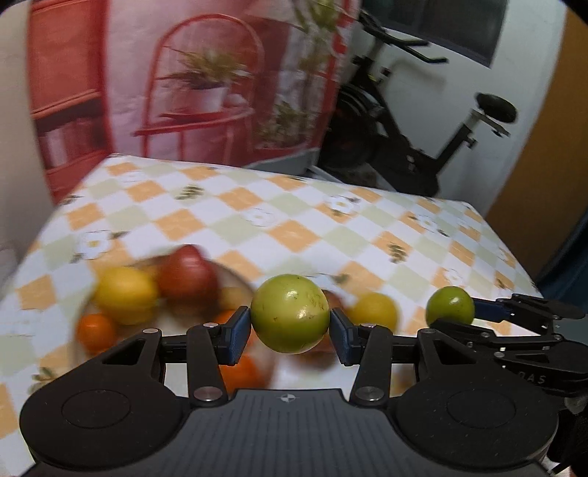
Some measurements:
### Is the pale plate at (235, 275) a place that the yellow-green fruit at (290, 318) reaches by moving closer to the camera or farther from the camera?
Farther.

### Relative position in the image: is the yellow-green fruit at (290, 318) right or left of the yellow fruit at (125, 293)?
Right.

### Robot gripper fingers open to 30 millimeters: is the yellow-green fruit at (290, 318) too wide to fit between them? Answer yes or no.
Yes.

